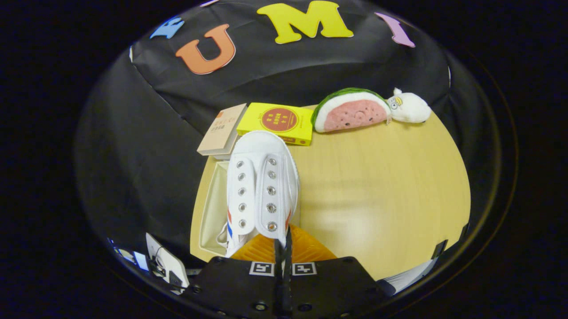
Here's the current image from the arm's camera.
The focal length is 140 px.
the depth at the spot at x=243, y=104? 23.9in
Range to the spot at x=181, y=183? 29.9in
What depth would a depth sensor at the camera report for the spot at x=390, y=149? 15.7in
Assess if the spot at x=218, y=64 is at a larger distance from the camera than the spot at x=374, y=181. yes
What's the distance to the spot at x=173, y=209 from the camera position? 26.4in
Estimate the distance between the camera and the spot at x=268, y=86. 25.0in
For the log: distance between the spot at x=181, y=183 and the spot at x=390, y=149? 45.5in
